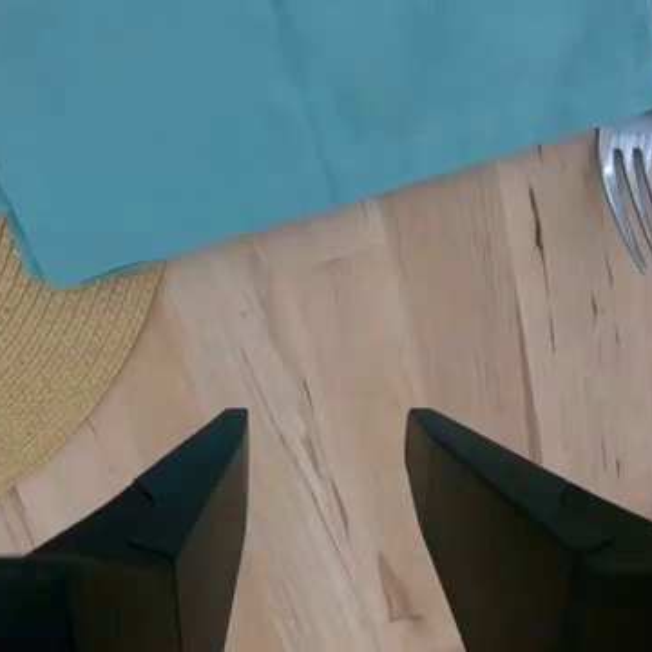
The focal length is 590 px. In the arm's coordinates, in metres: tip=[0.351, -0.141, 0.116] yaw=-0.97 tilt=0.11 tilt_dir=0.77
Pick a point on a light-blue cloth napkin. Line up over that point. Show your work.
Light-blue cloth napkin: at (162, 125)
Going straight down, the gripper lands at: (305, 299)
Gap right in the picture ~ -0.051 m
Gap up in the picture ~ 0.063 m
Picture right, in the arm's axes = (cos(yaw), sin(yaw)) = (cos(-0.97), sin(-0.97)) = (0.565, -0.825)
Picture up, in the arm's axes = (-sin(yaw), cos(yaw)) = (0.825, 0.565)
Move = gap right * picture right + gap up * picture up = -0.051 * (0.565, -0.825) + 0.063 * (0.825, 0.565) = (0.023, 0.078) m
Goal = tip + move = (0.351, -0.141) + (0.023, 0.078) = (0.374, -0.063) m
Length of the move = sqrt(0.023**2 + 0.078**2) = 0.081 m
Lined up already (within 0.02 m)? 0.081 >= 0.02, so no
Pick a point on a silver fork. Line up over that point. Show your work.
Silver fork: at (640, 142)
Going straight down, the gripper lands at: (305, 299)
Gap right in the picture ~ 0.117 m
Gap up in the picture ~ 0.058 m
Picture right, in the arm's axes = (cos(yaw), sin(yaw)) = (cos(-0.97), sin(-0.97)) = (0.565, -0.825)
Picture up, in the arm's axes = (-sin(yaw), cos(yaw)) = (0.825, 0.565)
Move = gap right * picture right + gap up * picture up = 0.117 * (0.565, -0.825) + 0.058 * (0.825, 0.565) = (0.114, -0.064) m
Goal = tip + move = (0.351, -0.141) + (0.114, -0.064) = (0.465, -0.205) m
Length of the move = sqrt(0.114**2 + (-0.064)**2) = 0.131 m
Lined up already (within 0.02 m)? 0.131 >= 0.02, so no
